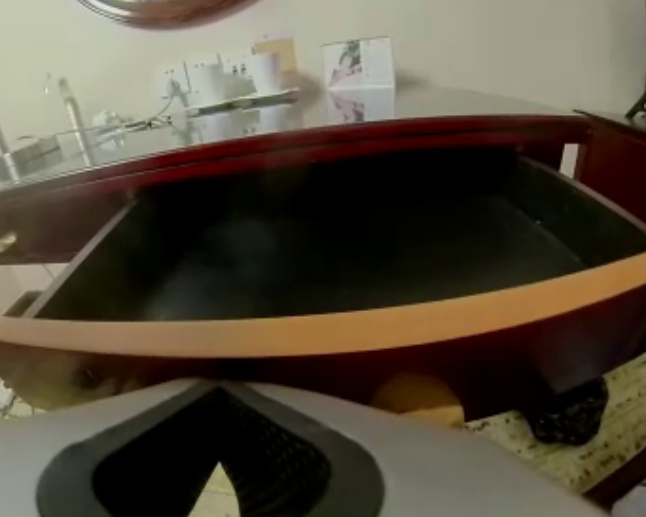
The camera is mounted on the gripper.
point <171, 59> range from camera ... 58cm
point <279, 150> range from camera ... 24cm
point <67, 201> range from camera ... 23cm
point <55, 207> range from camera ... 23cm
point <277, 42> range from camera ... 62cm
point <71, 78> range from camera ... 52cm
